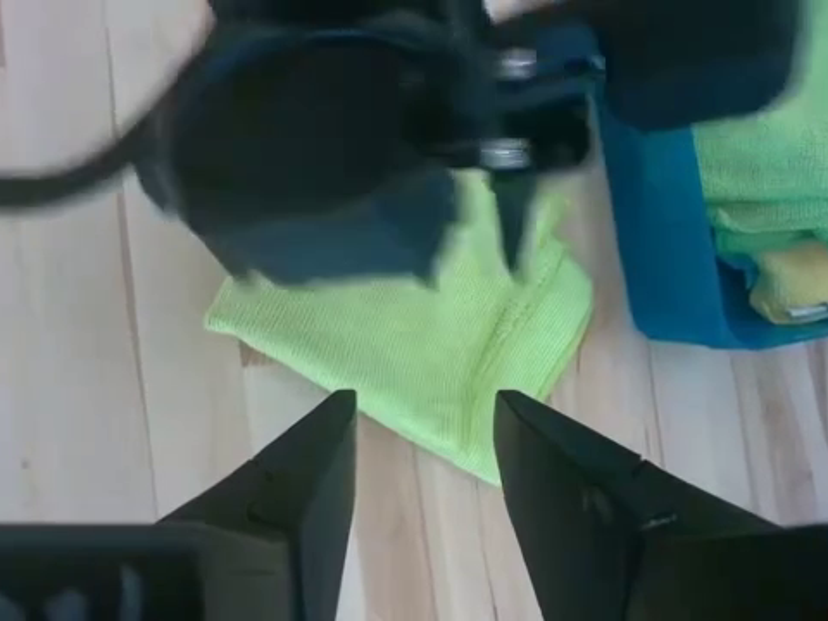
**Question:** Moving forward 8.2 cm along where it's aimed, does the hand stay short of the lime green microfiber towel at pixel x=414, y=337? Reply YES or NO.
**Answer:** YES.

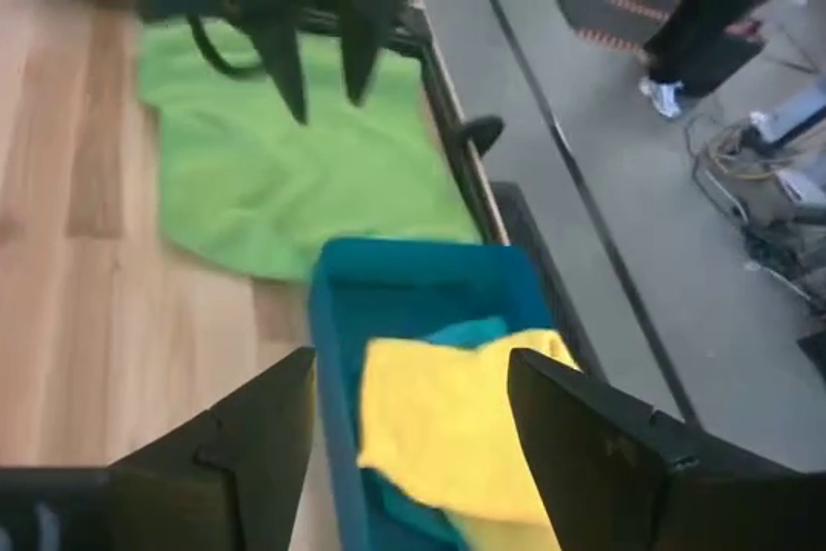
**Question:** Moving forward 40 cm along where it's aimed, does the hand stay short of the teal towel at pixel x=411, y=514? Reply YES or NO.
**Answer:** NO.

